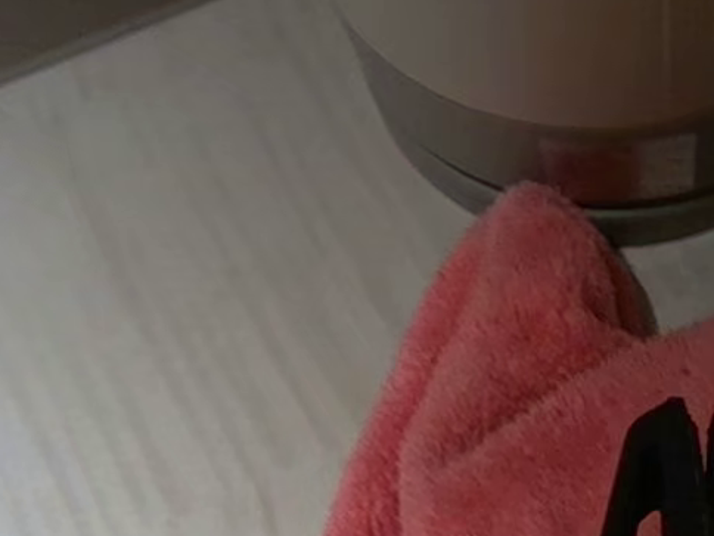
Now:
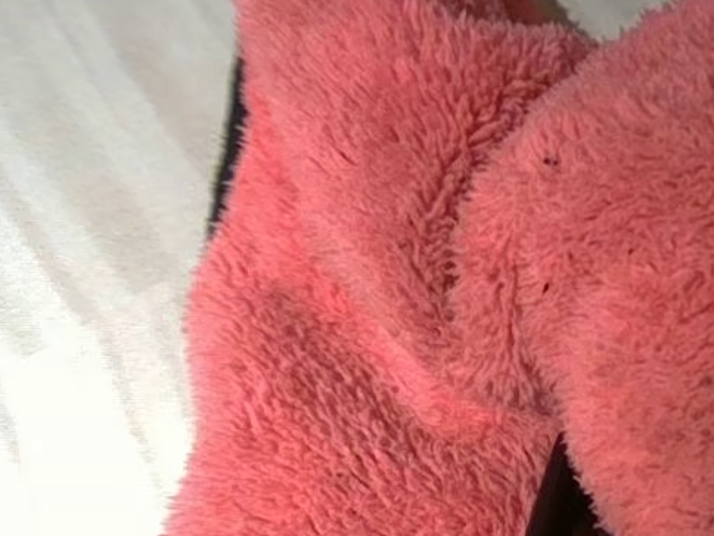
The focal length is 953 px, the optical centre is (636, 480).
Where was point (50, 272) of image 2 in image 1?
[298, 417]
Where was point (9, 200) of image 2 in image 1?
[274, 370]
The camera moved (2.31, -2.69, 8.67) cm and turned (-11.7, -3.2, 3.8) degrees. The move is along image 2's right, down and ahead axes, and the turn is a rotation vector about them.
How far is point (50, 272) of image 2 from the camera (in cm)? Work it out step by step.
Same point in image 1: (298, 417)
Lens distortion: small
Corrected for the turn = (298, 417) rotated by (11.7, 3.2, -3.8) degrees = (337, 241)
Parallax in x = 337 - 50 = 287 px
Pixels from centre = 337 - 636 = -299 px
Depth = (focal length * move right - pixels from centre * move ahead) / parallax = (953 * 2.31 - (-299) * 8.67) / 287 = (2201.43 - (-2592.33)) / 287 = 4793.76 / 287 = 16.7 cm
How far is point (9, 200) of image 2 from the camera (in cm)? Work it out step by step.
Same point in image 1: (274, 370)
Lens distortion: too large to triangulate
Depth: about 16.8 cm
